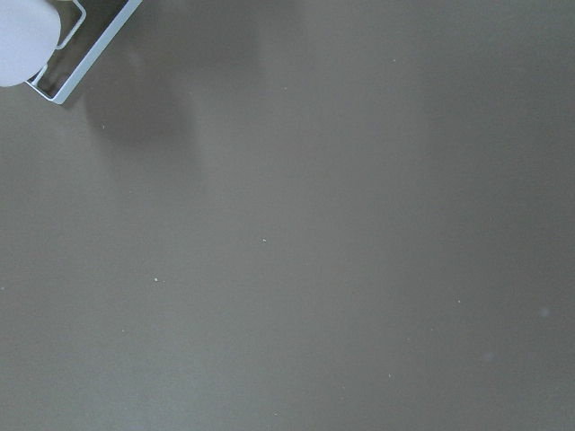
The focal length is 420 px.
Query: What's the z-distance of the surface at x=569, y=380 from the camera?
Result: approx. 0.381 metres
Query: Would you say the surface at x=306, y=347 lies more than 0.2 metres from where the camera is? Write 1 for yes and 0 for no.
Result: 1
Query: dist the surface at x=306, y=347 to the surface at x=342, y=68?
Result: approx. 0.260 metres
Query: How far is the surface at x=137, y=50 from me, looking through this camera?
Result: approx. 0.392 metres
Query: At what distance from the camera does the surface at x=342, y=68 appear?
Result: approx. 0.384 metres
